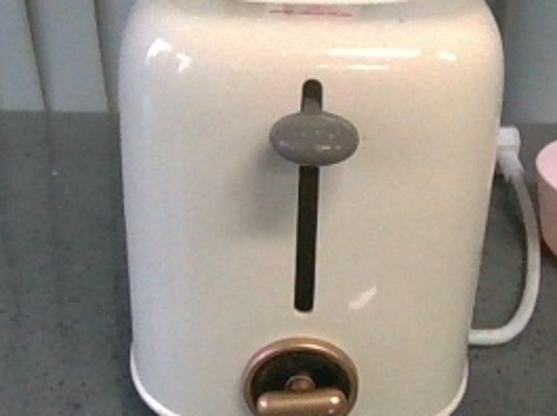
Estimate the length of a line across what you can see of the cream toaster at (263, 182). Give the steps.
Real size ≈ 11.5 cm
Opposite edges: (122, 182), (490, 182)
Size in the image = 490 - 122 = 368 px
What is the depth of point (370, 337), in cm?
27.0
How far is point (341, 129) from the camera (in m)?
0.217
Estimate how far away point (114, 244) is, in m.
0.444
